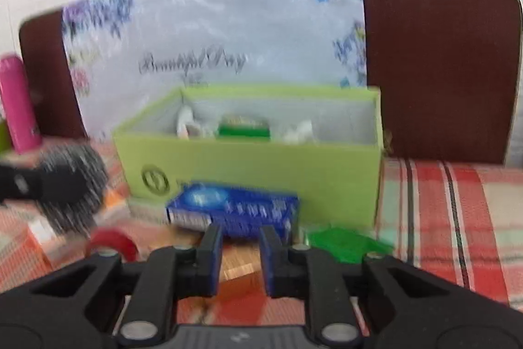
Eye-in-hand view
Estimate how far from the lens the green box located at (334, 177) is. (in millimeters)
283 mm
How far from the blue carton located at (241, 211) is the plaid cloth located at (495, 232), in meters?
0.250 m
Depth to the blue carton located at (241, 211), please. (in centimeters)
28.2 cm
